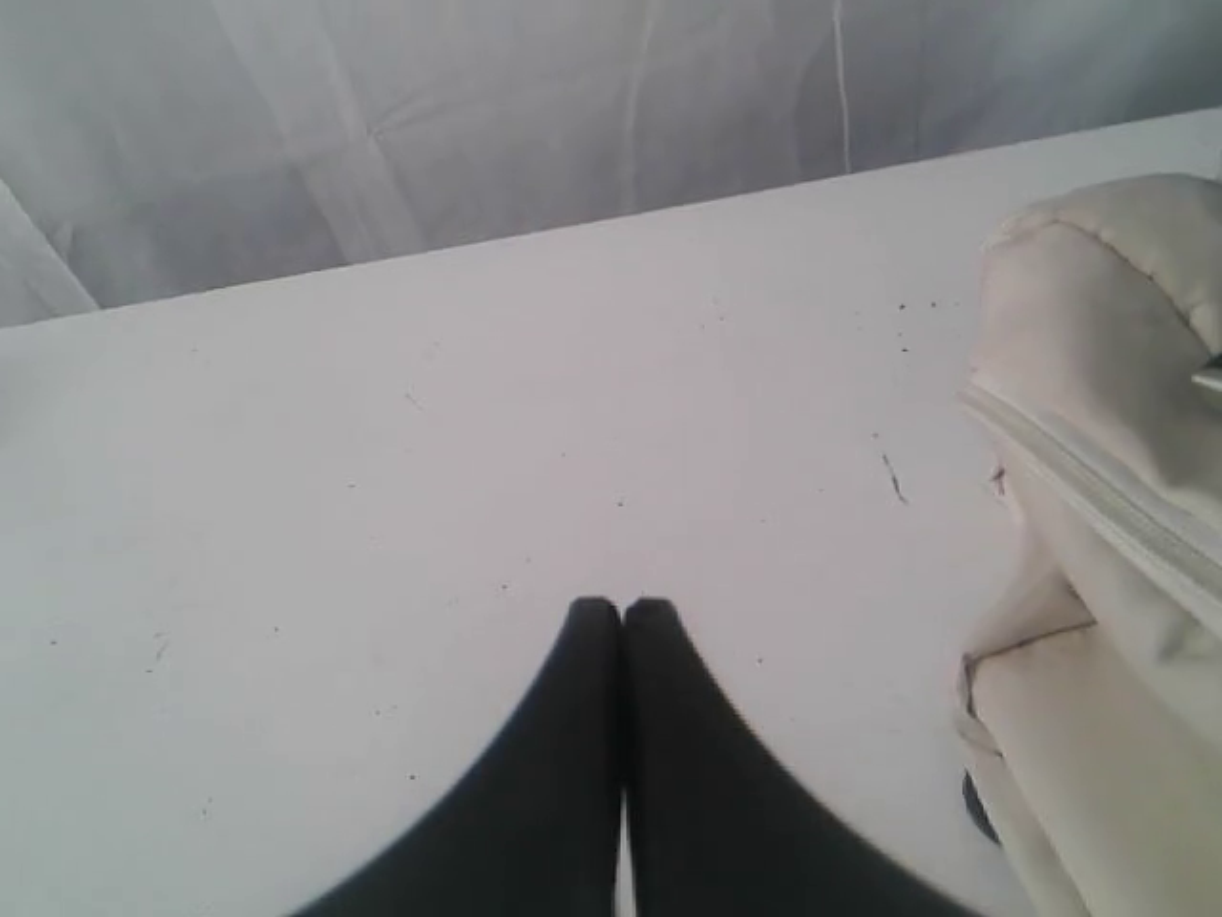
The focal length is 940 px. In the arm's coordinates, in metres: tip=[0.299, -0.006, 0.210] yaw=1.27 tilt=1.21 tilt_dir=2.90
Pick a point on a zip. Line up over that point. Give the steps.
Zip: at (1177, 564)
Going straight down, the gripper lands: below the picture
Error right in the picture ≈ 0.104 m
Error up in the picture ≈ 0.054 m
Picture right, in the arm's axes = (cos(yaw), sin(yaw)) = (cos(1.27), sin(1.27)) = (0.296, 0.955)
Picture up, in the arm's axes = (-sin(yaw), cos(yaw)) = (-0.955, 0.296)
Move = error right × picture right + error up × picture up = 0.104 × (0.296, 0.955) + 0.054 × (-0.955, 0.296) = (-0.021, 0.115) m
New position = tip + move = (0.299, -0.006) + (-0.021, 0.115) = (0.278, 0.109) m
Distance to move = √((-0.021)² + 0.115²) = 0.117 m
Lined up to begin with (within 0.02 m)? 0.117 ≥ 0.02, so no
